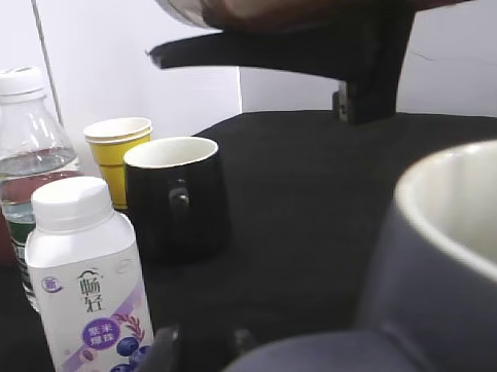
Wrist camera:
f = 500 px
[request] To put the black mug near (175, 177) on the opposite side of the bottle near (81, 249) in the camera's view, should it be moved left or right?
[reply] left
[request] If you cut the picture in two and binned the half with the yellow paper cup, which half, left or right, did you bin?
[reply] left
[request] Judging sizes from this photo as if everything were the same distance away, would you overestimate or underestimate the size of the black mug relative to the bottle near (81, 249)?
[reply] underestimate
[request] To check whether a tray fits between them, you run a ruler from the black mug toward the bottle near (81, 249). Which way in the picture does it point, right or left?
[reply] left
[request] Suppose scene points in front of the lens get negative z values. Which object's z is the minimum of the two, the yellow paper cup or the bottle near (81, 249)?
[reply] the yellow paper cup
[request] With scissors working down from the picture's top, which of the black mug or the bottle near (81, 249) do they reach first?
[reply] the black mug
